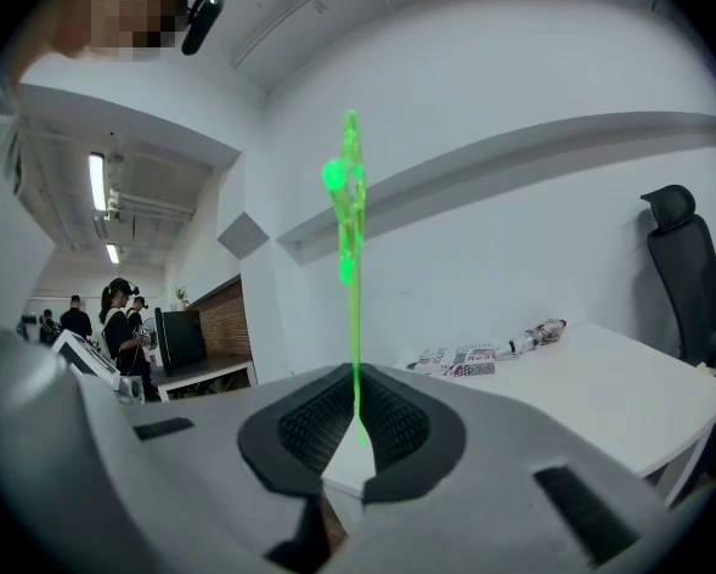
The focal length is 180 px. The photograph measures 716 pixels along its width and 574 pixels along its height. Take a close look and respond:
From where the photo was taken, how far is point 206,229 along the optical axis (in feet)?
5.88

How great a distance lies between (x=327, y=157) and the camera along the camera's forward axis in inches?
30.84

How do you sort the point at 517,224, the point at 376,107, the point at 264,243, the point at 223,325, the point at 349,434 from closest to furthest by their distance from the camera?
the point at 349,434
the point at 517,224
the point at 376,107
the point at 264,243
the point at 223,325

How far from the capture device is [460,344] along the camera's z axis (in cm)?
66.9

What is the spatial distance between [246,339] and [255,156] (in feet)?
4.92

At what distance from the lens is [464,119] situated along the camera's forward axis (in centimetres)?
47.2

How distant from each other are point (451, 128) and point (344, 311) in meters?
0.94

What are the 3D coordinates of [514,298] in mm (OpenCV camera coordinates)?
(585, 50, 567)

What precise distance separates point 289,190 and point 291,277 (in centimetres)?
50.0

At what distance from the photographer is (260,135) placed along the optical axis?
42.36 inches

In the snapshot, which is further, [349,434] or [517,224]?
[517,224]

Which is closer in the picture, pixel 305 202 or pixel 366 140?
pixel 366 140

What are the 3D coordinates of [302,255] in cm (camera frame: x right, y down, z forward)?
(-34.4, -18.9, 108.7)

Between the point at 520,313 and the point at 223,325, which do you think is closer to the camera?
the point at 520,313

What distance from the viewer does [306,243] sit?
1068 mm

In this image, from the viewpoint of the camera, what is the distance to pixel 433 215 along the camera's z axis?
2.336 ft

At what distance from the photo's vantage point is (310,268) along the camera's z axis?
1052 millimetres

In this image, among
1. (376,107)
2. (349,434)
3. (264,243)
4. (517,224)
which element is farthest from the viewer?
(264,243)

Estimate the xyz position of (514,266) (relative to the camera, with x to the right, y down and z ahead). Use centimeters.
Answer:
(58.8, -6.8, 56.5)

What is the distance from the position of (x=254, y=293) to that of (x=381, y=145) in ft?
3.44

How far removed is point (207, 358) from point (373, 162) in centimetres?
214.1

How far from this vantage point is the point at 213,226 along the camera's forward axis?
1.65 metres

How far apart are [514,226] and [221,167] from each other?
1.79m
